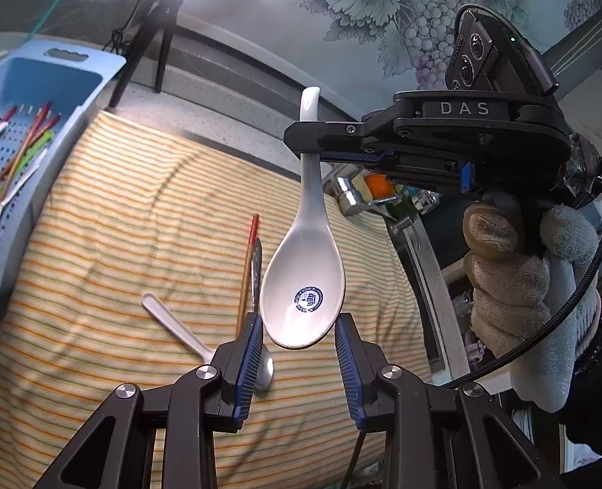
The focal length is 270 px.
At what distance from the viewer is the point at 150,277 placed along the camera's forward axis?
21.0 centimetres

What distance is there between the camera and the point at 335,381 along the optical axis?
268 millimetres

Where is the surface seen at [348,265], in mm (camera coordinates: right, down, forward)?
(69, 31, 394)

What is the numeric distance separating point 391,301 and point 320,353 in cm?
19.0

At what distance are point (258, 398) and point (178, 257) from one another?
0.15m

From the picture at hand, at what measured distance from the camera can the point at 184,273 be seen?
234 mm

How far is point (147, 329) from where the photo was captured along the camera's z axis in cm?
18.7

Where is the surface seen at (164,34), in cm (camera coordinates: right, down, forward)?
(-19.8, -31.0, 27.6)

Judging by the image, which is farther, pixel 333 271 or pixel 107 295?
pixel 107 295

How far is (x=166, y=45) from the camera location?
297mm

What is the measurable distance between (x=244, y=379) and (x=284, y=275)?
0.208 feet

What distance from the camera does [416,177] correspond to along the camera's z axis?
177mm

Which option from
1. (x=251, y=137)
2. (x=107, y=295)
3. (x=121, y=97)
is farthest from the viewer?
(x=251, y=137)

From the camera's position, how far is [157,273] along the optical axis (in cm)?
21.6

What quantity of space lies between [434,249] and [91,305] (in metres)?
0.72

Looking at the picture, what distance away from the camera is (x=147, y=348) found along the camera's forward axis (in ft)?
0.58

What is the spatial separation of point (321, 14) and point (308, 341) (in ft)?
1.74

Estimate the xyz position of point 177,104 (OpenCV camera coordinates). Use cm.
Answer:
(-21.2, -24.2, 39.5)

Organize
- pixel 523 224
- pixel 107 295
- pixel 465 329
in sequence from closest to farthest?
pixel 523 224
pixel 107 295
pixel 465 329

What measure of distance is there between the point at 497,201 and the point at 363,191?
510 millimetres

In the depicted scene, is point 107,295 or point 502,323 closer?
point 502,323

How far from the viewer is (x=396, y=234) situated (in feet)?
2.16

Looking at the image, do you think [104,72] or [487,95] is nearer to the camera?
[487,95]
